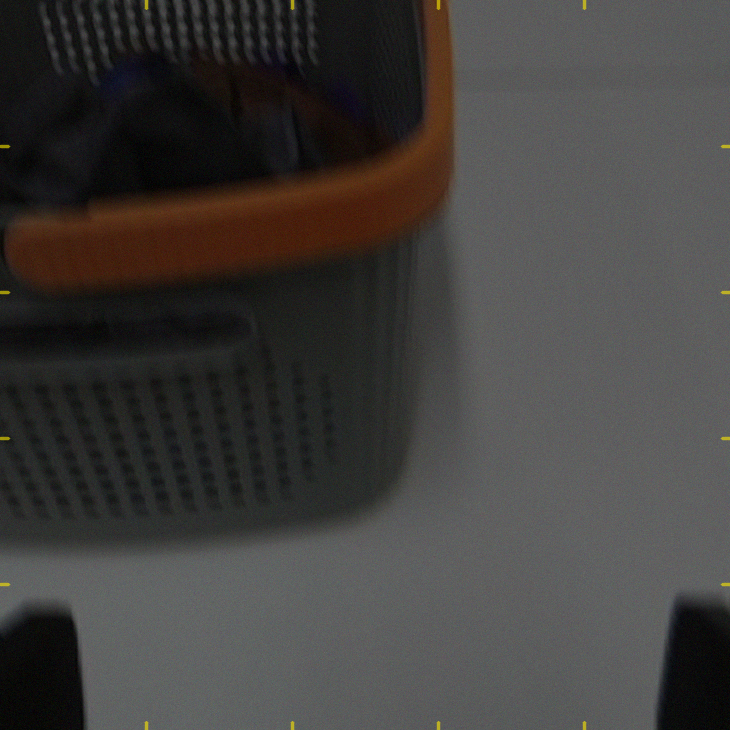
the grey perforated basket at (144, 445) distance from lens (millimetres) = 372
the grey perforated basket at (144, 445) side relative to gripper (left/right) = left
